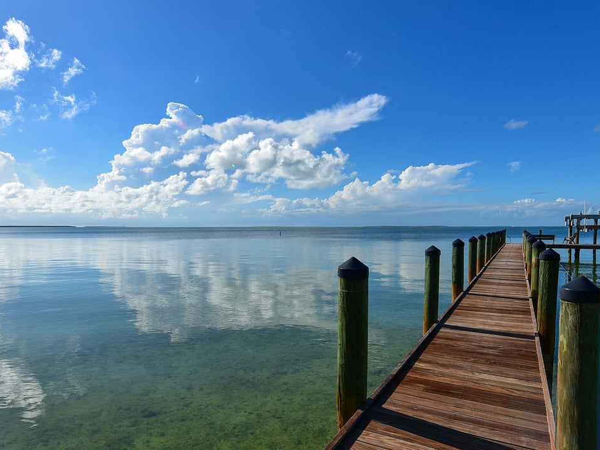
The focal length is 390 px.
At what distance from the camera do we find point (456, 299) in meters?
9.57

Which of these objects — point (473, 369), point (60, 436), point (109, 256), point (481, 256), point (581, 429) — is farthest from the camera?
point (109, 256)

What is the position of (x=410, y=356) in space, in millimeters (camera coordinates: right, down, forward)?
(1695, 2006, 5716)

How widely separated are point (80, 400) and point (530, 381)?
25.5 feet

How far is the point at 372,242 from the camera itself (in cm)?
7067

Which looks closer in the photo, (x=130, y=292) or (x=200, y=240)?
(x=130, y=292)

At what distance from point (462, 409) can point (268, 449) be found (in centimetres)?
314

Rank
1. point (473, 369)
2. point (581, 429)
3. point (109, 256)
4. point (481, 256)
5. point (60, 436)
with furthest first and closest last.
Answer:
point (109, 256)
point (481, 256)
point (60, 436)
point (473, 369)
point (581, 429)

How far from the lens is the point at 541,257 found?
7116mm

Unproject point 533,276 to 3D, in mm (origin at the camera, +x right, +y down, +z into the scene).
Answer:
(6488, 1442, 10057)

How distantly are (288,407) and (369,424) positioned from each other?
131 inches

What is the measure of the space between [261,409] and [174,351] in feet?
13.1

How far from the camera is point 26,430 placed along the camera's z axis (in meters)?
6.75

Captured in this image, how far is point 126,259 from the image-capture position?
3515 cm

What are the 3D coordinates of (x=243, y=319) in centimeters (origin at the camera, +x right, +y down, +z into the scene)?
(-179, 315, 1298)

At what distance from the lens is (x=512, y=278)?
42.8 feet

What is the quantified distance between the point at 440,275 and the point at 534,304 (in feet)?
39.5

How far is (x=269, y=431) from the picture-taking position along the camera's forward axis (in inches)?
249

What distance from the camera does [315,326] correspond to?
11.9 meters

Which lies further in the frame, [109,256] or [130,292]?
[109,256]

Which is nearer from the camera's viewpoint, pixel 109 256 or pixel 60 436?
pixel 60 436

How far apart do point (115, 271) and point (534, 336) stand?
25.4m

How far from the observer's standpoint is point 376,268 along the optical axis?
87.5ft
